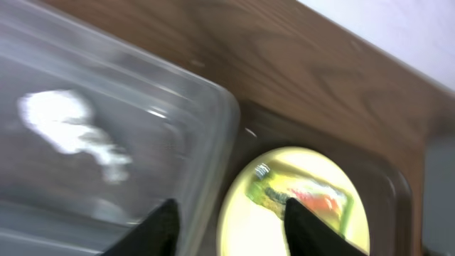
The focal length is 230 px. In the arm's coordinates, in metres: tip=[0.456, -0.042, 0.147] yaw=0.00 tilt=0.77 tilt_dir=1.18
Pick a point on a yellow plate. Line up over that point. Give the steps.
Yellow plate: at (250, 225)
Going straight down, the gripper lands at: (176, 194)
Gap right in the image ≈ 0.080 m
Gap up in the image ≈ -0.031 m
Image right, in the arm's axes = (cos(yaw), sin(yaw)) = (cos(0.00), sin(0.00)) = (1.000, 0.000)
Image up, in the arm's axes = (-sin(yaw), cos(yaw)) = (0.000, 1.000)
Move = gap right × image right + gap up × image up = 0.080 × (1.000, 0.000) + (-0.031) × (0.000, 1.000) = (0.080, -0.031) m
Target = tip + move = (0.456, -0.042) + (0.080, -0.031) = (0.536, -0.073) m
Length of the move = √(0.080² + (-0.031)²) = 0.086 m
Lined up before moving (within 0.02 m)? 0.086 ≥ 0.02, so no
